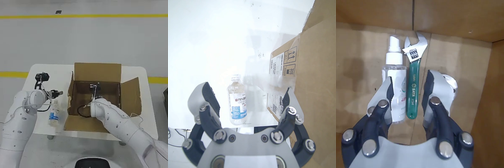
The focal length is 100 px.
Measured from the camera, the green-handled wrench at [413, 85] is 0.176 metres away.
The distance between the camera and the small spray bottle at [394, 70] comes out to 0.148 metres.
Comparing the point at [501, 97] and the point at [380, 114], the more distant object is the point at [501, 97].
